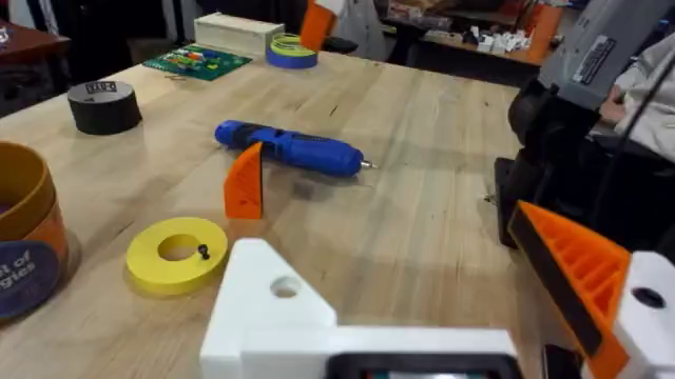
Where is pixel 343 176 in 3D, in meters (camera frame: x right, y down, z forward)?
(0.011, -0.022, 0.497)

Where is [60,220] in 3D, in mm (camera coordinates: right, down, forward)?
(-227, 23, 318)

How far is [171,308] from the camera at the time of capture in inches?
12.71

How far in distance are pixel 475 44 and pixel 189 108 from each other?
1.592 meters

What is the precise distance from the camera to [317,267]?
0.376 m

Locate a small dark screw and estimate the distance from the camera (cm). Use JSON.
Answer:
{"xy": [204, 252], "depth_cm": 34.9}

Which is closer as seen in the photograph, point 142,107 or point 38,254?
point 38,254

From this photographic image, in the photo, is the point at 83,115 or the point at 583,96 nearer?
the point at 583,96

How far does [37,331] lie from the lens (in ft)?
0.971

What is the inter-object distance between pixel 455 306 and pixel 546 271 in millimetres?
201

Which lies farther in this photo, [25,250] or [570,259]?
[25,250]

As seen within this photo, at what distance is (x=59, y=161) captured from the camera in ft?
1.576

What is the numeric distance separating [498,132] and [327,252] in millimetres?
442

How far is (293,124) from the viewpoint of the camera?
0.623m

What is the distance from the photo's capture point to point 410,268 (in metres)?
0.386

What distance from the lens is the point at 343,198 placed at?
0.472 metres

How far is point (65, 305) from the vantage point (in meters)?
0.316

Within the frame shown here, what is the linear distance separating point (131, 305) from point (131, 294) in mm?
12
